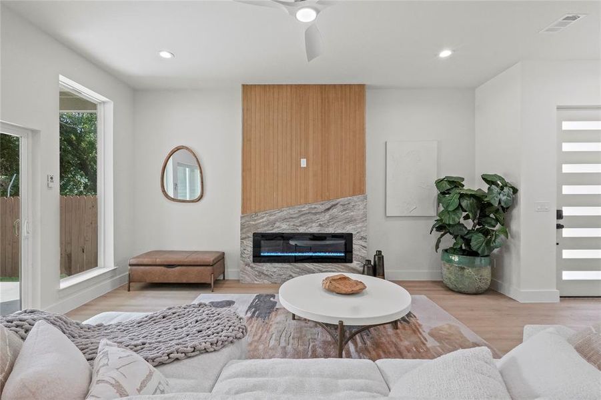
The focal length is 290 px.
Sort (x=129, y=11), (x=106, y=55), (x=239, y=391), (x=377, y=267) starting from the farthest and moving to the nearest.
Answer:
(x=377, y=267) > (x=106, y=55) > (x=129, y=11) > (x=239, y=391)

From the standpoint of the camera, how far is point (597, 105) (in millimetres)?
3465

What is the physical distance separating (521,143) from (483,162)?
2.39 feet

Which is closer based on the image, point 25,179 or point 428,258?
point 25,179

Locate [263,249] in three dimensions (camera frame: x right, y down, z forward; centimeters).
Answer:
(-53, 70, 418)

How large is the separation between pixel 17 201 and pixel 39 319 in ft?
7.06

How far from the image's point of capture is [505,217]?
12.3ft

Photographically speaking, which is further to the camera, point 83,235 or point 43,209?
point 83,235

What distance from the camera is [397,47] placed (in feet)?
10.2

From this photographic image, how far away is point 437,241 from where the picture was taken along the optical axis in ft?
13.2

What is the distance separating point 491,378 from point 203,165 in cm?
419

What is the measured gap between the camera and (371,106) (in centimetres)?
438

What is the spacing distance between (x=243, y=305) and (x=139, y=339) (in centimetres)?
186

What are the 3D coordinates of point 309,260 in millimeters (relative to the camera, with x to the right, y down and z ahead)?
(123, 855, 4172)

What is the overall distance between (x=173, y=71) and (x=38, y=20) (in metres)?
1.29

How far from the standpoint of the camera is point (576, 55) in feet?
11.0

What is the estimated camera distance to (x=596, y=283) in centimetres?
355

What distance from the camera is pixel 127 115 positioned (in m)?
4.23

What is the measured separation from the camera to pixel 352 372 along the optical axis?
1.21 meters

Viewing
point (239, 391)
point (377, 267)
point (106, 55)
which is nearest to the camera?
point (239, 391)

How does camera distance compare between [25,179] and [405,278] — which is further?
[405,278]

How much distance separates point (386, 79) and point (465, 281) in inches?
110

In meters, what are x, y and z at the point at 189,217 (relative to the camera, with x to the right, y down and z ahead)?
(-1.66, 0.26, 4.39)
